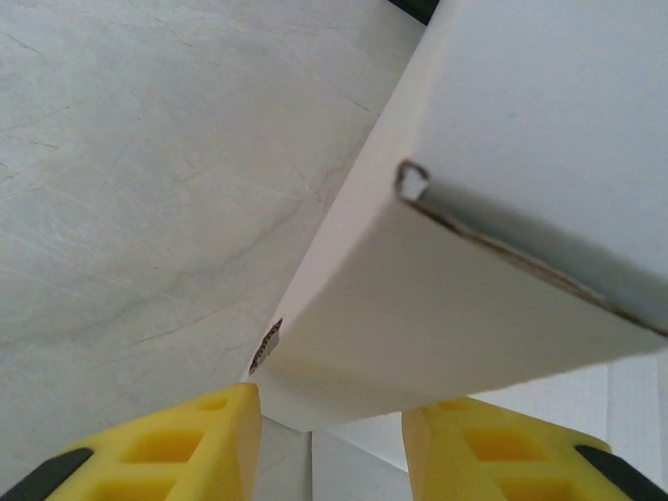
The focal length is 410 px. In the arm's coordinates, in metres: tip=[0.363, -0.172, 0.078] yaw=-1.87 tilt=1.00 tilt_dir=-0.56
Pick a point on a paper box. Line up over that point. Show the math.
Paper box: at (487, 253)
Where the gripper would land: (331, 406)
Offset right in the image ≈ -0.010 m, after correcting for the viewing angle (in raw pixels, the point is right of the landing spot)
Offset up in the image ≈ 0.005 m
Image right, in the arm's axes = (cos(yaw), sin(yaw)) = (cos(-1.87), sin(-1.87)) = (-0.295, -0.956)
Image up, in the arm's axes = (-sin(yaw), cos(yaw)) = (0.956, -0.295)
Move = offset right * image right + offset up * image up = -0.010 * (-0.295, -0.956) + 0.005 * (0.956, -0.295) = (0.008, 0.008) m
Target = tip + move = (0.363, -0.172) + (0.008, 0.008) = (0.371, -0.164) m
Length of the move = sqrt(0.008^2 + 0.008^2) = 0.011 m
Lined up to begin with (within 0.02 m)? 0.011 < 0.02, so yes
